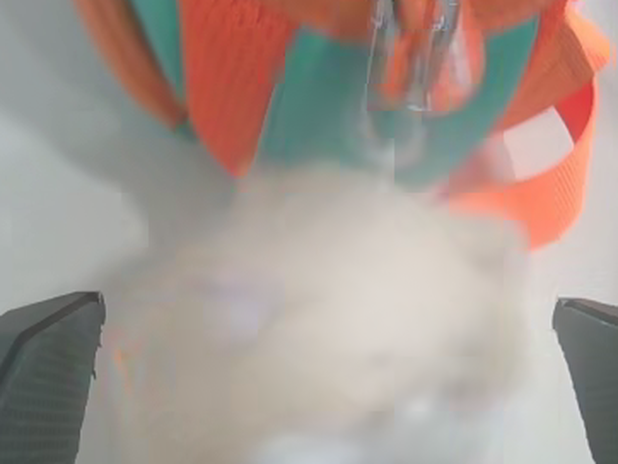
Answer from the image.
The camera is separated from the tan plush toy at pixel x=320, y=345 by 4.2 inches.
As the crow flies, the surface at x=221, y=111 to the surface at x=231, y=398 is 2.3 inches.
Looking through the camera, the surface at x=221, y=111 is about 5.3 inches away.
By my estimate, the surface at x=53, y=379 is 3.2 inches from the camera.
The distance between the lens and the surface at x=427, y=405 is 4.3 inches.
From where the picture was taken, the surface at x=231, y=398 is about 4.2 inches away.
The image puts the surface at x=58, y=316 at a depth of 3.5 inches.
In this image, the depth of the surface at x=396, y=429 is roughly 4.2 inches.
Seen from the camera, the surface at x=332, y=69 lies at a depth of 4.6 inches.
